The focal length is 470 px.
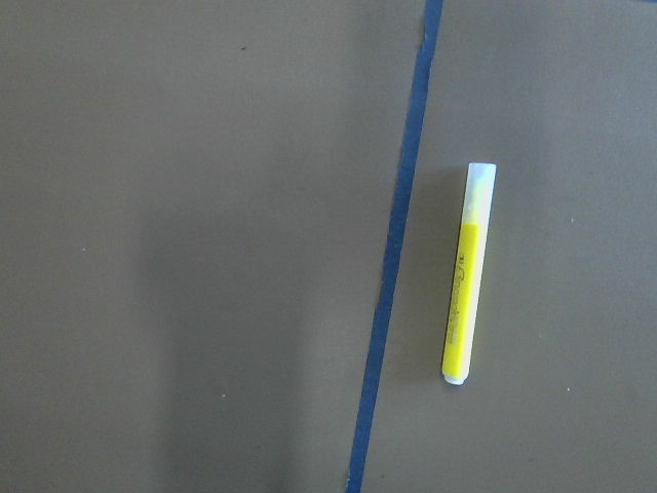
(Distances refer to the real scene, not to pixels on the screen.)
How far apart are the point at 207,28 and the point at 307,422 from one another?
256 millimetres

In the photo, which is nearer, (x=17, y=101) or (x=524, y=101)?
(x=524, y=101)

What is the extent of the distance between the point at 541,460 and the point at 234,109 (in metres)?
0.294

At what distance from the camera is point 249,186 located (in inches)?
11.72

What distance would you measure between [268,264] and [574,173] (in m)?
0.194

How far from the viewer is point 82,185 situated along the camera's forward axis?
11.99 inches

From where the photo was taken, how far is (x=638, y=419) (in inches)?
11.63

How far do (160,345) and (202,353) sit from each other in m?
0.028

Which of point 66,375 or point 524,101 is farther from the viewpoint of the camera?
point 66,375

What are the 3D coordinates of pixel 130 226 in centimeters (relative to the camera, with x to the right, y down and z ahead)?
(-12.8, -1.2, 30.5)

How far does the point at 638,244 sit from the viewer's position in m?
0.285

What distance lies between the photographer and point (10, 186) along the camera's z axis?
30.8cm

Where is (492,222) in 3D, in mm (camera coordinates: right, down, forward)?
(99, -14, 290)

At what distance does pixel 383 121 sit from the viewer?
28.8 centimetres

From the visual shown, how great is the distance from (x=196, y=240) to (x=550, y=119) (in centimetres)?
22.9

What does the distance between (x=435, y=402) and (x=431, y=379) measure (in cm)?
1.5

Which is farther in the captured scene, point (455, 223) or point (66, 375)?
point (66, 375)

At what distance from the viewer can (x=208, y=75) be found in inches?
11.52

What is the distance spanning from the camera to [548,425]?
0.299 m

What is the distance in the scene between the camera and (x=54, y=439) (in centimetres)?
32.3

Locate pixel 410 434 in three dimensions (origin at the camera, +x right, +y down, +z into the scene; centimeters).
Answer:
(5.2, 12.3, 30.6)
